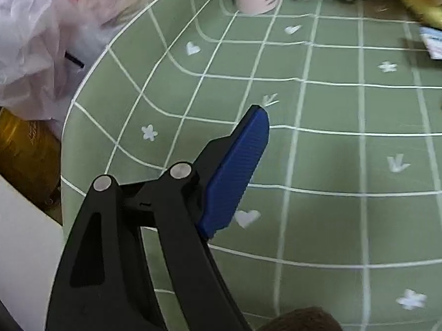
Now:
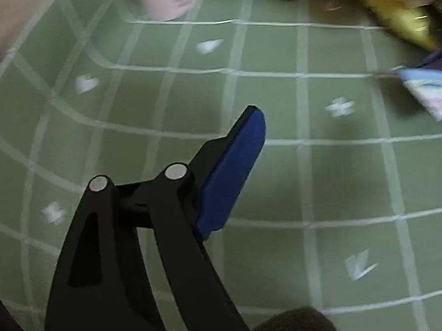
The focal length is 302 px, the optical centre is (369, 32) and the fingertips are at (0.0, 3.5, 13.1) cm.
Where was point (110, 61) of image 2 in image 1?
[211, 38]
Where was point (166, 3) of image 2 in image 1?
[259, 1]
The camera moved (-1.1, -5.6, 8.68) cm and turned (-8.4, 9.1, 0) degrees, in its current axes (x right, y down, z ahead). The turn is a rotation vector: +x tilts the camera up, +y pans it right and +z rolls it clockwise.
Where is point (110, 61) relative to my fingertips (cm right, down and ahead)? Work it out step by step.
In image 1: (211, 38)
Lens distortion: too large to triangulate
Depth: about 16.4 cm
Right of the camera: about -19.5 cm
Down from the camera: about 2.2 cm
From the fingertips = (right, down, depth) - fingertips = (-19.5, 2.2, 16.4) - (0.0, 3.5, 13.1) = (-19.5, -1.3, 3.3) cm
If I closed now, would that point be between the fingertips? no
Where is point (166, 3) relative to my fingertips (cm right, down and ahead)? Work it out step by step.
In image 1: (259, 1)
Lens distortion: significant, but it mostly cancels in the depth
With the camera's turn undone = (259, 1) rotated by (8.4, -9.1, 0) degrees = (197, -49)
Shift in y = -49 - 3 = -52 px
Pixels from centre = -49 - 32 = -81 px
Depth = (focal length * move down - pixels from centre * move ahead) / shift = (302 * (-5.6) - (-81) * 8.68) / (-52) = (-1691.2 - (-703.08)) / (-52) = -988.12 / (-52) = 19.0 cm
Right of the camera: about -15.3 cm
Down from the camera: about -2.1 cm
From the fingertips = (right, down, depth) - fingertips = (-15.3, -2.1, 19.0) - (0.0, 3.5, 13.1) = (-15.3, -5.6, 5.9) cm
If I closed now, would that point be between the fingertips? no
